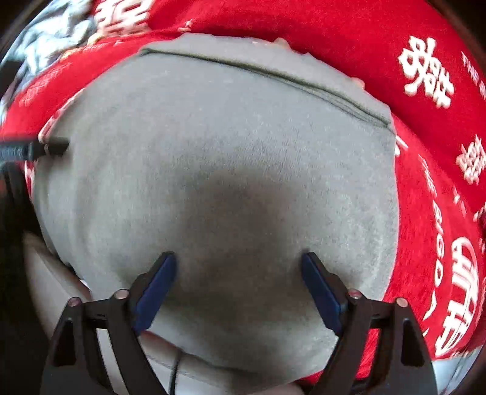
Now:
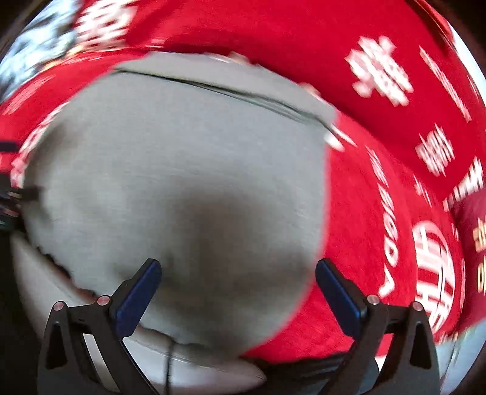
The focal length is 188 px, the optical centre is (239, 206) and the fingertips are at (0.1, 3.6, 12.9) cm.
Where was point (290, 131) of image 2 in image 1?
[354, 127]
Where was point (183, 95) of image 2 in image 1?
[224, 77]
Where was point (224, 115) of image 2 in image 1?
[276, 103]
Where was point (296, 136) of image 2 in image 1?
[360, 133]
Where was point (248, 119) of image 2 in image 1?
[304, 111]
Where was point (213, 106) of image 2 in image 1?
[262, 92]
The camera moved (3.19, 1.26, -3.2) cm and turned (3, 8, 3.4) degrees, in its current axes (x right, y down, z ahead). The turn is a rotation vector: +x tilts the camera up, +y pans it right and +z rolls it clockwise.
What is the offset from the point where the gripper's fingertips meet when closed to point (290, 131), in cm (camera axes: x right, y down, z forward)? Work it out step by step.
In image 1: (354, 127)
Lens distortion: too large to triangulate
Depth ≈ 22.7 cm
Right of the camera ≈ 6.8 cm
Down from the camera ≈ -9.9 cm
Offset = (right, down, depth) − fingertips = (6.8, -9.9, 22.7) − (0.1, 3.6, 12.9) = (6.7, -13.5, 9.8) cm
Is that point where the fingertips would close? no
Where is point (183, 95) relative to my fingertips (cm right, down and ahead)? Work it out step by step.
In image 1: (224, 77)
Lens distortion: too large to triangulate
Depth ≈ 22.5 cm
Right of the camera ≈ -7.9 cm
Down from the camera ≈ -15.9 cm
Offset = (right, down, depth) − fingertips = (-7.9, -15.9, 22.5) − (0.1, 3.6, 12.9) = (-8.0, -19.5, 9.6) cm
Is that point where the fingertips would close? no
